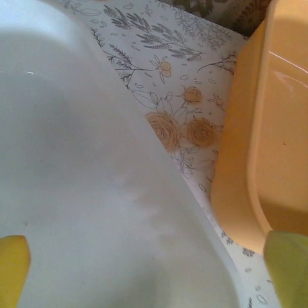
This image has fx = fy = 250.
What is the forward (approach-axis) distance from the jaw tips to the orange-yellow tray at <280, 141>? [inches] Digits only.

6.3

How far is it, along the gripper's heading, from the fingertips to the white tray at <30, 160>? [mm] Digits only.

89

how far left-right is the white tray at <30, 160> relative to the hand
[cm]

8.2 left

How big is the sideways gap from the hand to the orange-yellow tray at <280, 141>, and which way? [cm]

13.7 right

